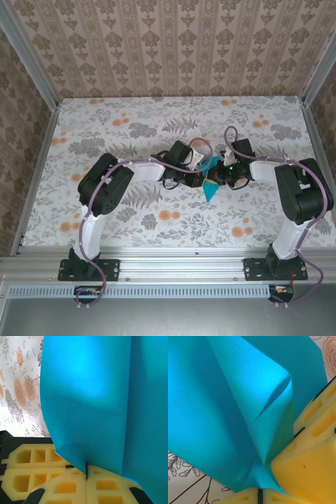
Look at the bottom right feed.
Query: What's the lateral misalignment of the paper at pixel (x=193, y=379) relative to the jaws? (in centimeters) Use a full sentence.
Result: With respect to the gripper tips, the lateral displacement of the paper at pixel (x=193, y=379) is 2.9cm left.
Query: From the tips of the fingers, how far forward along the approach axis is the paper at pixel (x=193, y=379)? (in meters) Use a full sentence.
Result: Along where the gripper points, the separation between its tips and the paper at pixel (x=193, y=379) is 0.017m.
